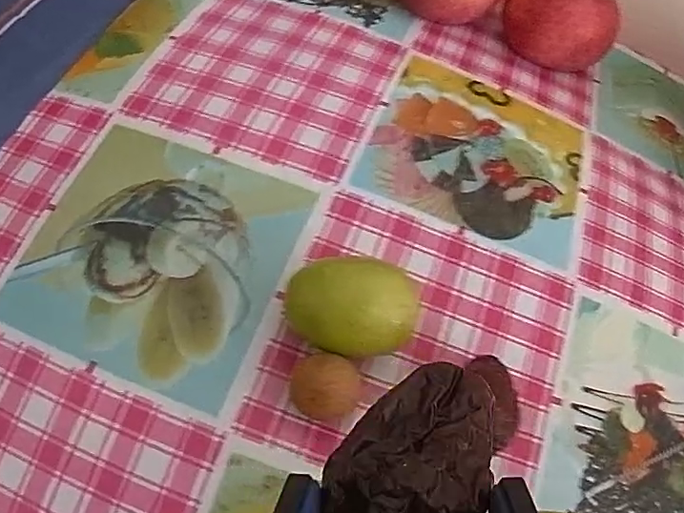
<question>0.9 in of clearance, enough for the green fruit located at (348,304)?
(A) No
(B) Yes</question>
<answer>A</answer>
<question>In the real world, how wide is the small brown fruit located at (327,381)?
(A) 1.0 in
(B) 0.3 in
(C) 1.8 in
(D) 0.6 in</question>
<answer>A</answer>
<question>Need depth of the green fruit located at (348,304) from the camera.
(A) 5.1 in
(B) 8.3 in
(C) 22.1 in
(D) 13.6 in</question>
<answer>B</answer>
<question>How far is the small brown fruit located at (327,381) to the green fruit located at (348,304)?
(A) 1.6 in
(B) 1.1 in</question>
<answer>B</answer>
